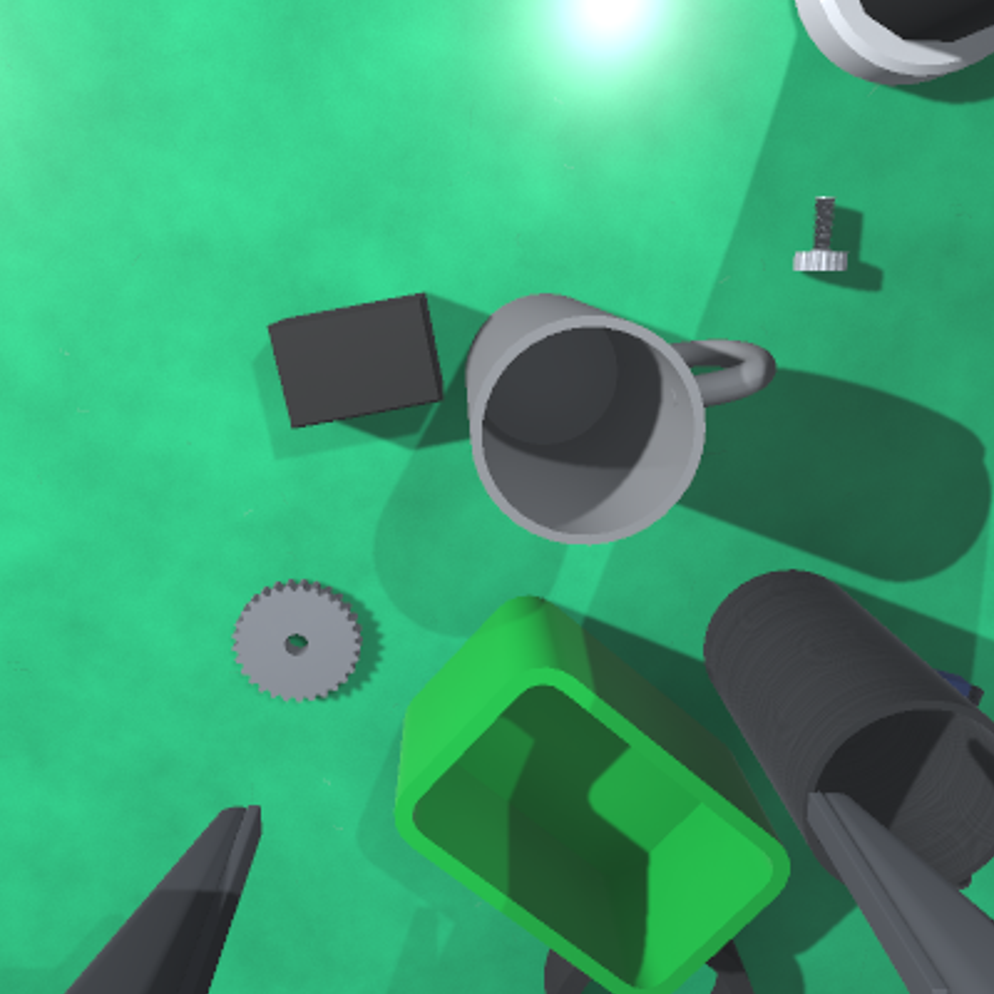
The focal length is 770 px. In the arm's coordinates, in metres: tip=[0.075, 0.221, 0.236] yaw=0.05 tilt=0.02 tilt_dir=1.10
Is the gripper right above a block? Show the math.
Block: pixel (356, 361)
Going straight down, the gripper lands at: (484, 450)
Error right in the picture ~ -0.048 m
Error up in the picture ~ 0.043 m
Picture right, in the arm's axes = (cos(yaw), sin(yaw)) = (cos(0.05), sin(0.05)) = (0.999, 0.050)
Picture up, in the arm's axes = (-sin(yaw), cos(yaw)) = (-0.050, 0.999)
Move = error right * picture right + error up * picture up = -0.048 * (0.999, 0.050) + 0.043 * (-0.050, 0.999) = (-0.050, 0.041) m
Goal = tip + move = (0.075, 0.221) + (-0.050, 0.041) = (0.025, 0.262) m
Length of the move = sqrt((-0.050)**2 + 0.041**2) = 0.065 m
Lined up (within 0.02 m)? 0.065 >= 0.02, so no
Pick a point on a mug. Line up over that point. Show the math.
Mug: pixel (592, 416)
Going straight down, the gripper lands at: (484, 450)
Error right in the picture ~ 0.045 m
Error up in the picture ~ 0.015 m
Picture right, in the arm's axes = (cos(yaw), sin(yaw)) = (cos(0.05), sin(0.05)) = (0.999, 0.050)
Picture up, in the arm's axes = (-sin(yaw), cos(yaw)) = (-0.050, 0.999)
Move = error right * picture right + error up * picture up = 0.045 * (0.999, 0.050) + 0.015 * (-0.050, 0.999) = (0.044, 0.017) m
Goal = tip + move = (0.075, 0.221) + (0.044, 0.017) = (0.119, 0.238) m
Length of the move = sqrt(0.044**2 + 0.017**2) = 0.047 m
Already lined up (within 0.02 m)? 0.047 >= 0.02, so no
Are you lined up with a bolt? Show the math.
Bolt: pixel (821, 242)
Going straight down, the gripper lands at: (484, 450)
Error right in the picture ~ 0.131 m
Error up in the picture ~ 0.084 m
Picture right, in the arm's axes = (cos(yaw), sin(yaw)) = (cos(0.05), sin(0.05)) = (0.999, 0.050)
Picture up, in the arm's axes = (-sin(yaw), cos(yaw)) = (-0.050, 0.999)
Move = error right * picture right + error up * picture up = 0.131 * (0.999, 0.050) + 0.084 * (-0.050, 0.999) = (0.127, 0.090) m
Goal = tip + move = (0.075, 0.221) + (0.127, 0.090) = (0.202, 0.311) m
Length of the move = sqrt(0.127**2 + 0.090**2) = 0.156 m
Lined up (within 0.02 m)? 0.156 >= 0.02, so no
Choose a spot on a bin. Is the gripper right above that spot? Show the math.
Bin: pixel (585, 803)
Going straight down, the gripper lands at: (484, 450)
Error right in the picture ~ 0.044 m
Error up in the picture ~ -0.168 m
Picture right, in the arm's axes = (cos(yaw), sin(yaw)) = (cos(0.05), sin(0.05)) = (0.999, 0.050)
Picture up, in the arm's axes = (-sin(yaw), cos(yaw)) = (-0.050, 0.999)
Move = error right * picture right + error up * picture up = 0.044 * (0.999, 0.050) + (-0.168) * (-0.050, 0.999) = (0.052, -0.166) m
Goal = tip + move = (0.075, 0.221) + (0.052, -0.166) = (0.127, 0.055) m
Length of the move = sqrt(0.052**2 + (-0.166)**2) = 0.174 m
Lined up (within 0.02 m)? 0.174 >= 0.02, so no
